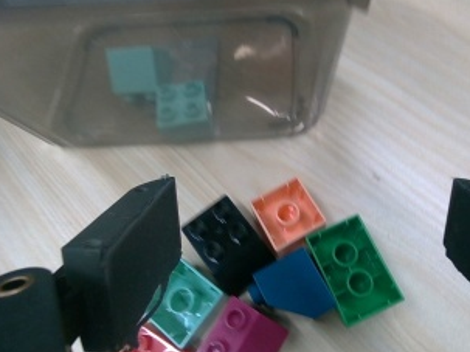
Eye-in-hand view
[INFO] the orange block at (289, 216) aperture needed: 3.1 cm
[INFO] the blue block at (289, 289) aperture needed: 2.8 cm
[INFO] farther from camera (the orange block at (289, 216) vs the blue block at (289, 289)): The orange block
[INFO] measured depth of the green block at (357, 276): 17.8 cm
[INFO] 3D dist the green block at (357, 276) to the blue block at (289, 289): 3.9 cm
